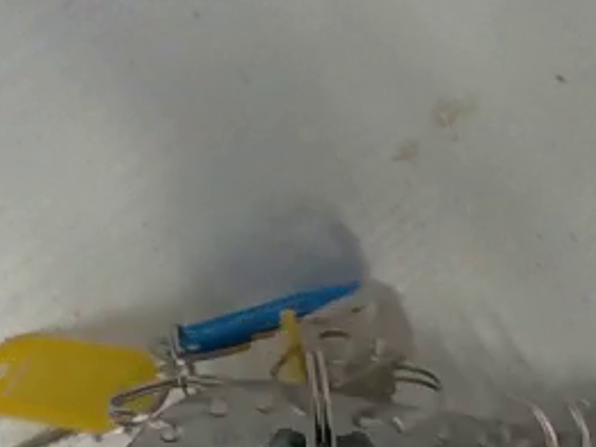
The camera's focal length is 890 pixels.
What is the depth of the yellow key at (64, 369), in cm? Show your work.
Physical size ≈ 2.0 cm
Edge pixels: (55, 424), (70, 339)
Size in the image = √((70 - 55)² + (424 - 339)²) = 86 px
Depth = focal length × physical size / size in the image = 890 × 2.0 / 86 = 20.7 cm
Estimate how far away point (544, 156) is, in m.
0.213
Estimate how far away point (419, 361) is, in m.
0.221
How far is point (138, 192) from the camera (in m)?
0.207
